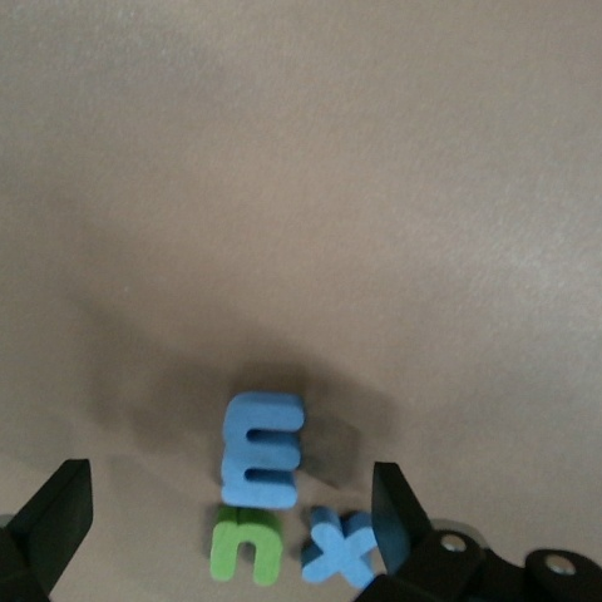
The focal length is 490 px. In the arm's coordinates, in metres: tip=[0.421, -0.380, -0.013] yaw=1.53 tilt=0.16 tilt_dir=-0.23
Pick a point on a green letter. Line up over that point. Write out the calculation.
Green letter: at (251, 526)
Going straight down, the gripper lands at: (231, 490)
Gap right in the image ~ 0.007 m
Gap up in the image ~ -0.006 m
Image right, in the arm's axes = (cos(yaw), sin(yaw)) = (cos(1.53), sin(1.53)) = (0.041, 0.999)
Image up, in the arm's axes = (-sin(yaw), cos(yaw)) = (-0.999, 0.041)
Move = gap right * image right + gap up * image up = 0.007 * (0.041, 0.999) + (-0.006) * (-0.999, 0.041) = (0.006, 0.007) m
Goal = tip + move = (0.421, -0.380) + (0.006, 0.007) = (0.427, -0.373) m
Distance to move = sqrt(0.006**2 + 0.007**2) = 0.009 m
Lined up already (within 0.02 m)? 0.009 < 0.02, so yes
